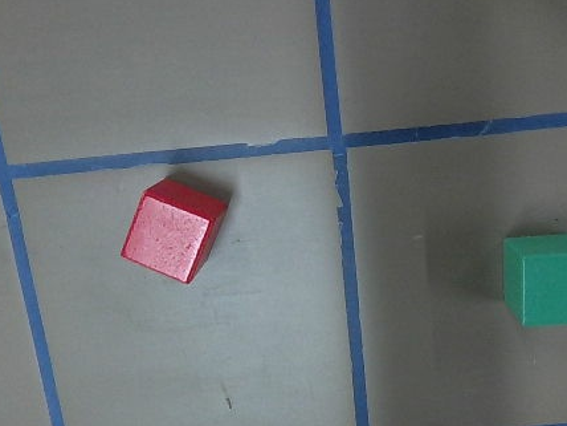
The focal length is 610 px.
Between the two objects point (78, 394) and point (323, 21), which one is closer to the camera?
point (323, 21)

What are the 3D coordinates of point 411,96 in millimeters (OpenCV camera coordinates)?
(87, -80, 416)

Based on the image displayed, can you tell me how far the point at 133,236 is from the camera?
406mm

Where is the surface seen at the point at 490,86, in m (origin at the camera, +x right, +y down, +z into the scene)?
(0.141, -0.086, 0.410)

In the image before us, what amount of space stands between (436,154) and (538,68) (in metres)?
0.088

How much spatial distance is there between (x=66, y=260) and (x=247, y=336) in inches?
5.68

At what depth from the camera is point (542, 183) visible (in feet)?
1.379

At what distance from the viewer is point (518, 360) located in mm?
450

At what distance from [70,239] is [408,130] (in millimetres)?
257

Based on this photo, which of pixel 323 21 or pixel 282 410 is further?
pixel 282 410

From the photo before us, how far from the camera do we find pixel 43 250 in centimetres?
46.6

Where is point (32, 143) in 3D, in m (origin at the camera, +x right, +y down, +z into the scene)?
(-0.176, -0.048, 0.448)

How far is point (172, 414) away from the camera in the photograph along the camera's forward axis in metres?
0.486

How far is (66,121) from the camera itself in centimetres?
44.3

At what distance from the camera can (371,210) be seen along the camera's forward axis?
43.6cm

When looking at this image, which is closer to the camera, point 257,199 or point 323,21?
point 323,21

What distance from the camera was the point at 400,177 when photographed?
1.408 ft

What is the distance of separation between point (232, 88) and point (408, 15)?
0.419 ft

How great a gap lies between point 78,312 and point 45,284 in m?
0.032

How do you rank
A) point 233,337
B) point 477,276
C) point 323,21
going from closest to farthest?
point 323,21 → point 477,276 → point 233,337

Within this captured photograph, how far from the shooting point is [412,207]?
0.433 m

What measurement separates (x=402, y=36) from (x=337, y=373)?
0.251 meters

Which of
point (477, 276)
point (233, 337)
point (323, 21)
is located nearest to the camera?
point (323, 21)
